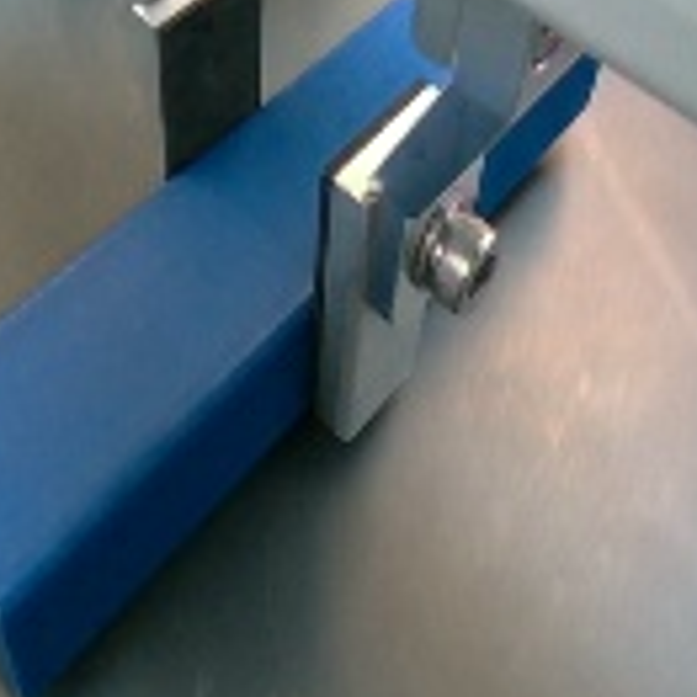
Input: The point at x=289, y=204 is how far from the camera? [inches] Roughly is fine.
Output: 6in
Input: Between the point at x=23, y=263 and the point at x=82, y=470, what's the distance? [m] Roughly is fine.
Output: 0.06m
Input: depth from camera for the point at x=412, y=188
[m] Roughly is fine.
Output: 0.13m
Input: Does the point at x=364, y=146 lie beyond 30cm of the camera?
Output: No
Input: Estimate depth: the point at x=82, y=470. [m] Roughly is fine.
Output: 0.12m
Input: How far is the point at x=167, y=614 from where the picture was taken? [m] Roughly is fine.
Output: 0.12m
